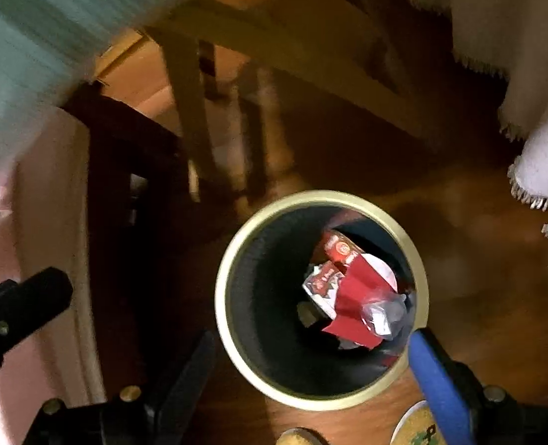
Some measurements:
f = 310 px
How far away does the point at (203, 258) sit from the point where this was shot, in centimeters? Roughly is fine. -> approximately 68 cm
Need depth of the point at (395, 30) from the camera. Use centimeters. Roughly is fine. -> approximately 59 cm
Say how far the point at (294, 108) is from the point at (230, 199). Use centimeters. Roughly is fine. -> approximately 25 cm
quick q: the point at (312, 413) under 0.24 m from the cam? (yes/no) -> no
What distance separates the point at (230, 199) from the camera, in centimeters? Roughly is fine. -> approximately 68 cm
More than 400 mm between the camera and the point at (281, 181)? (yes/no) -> yes
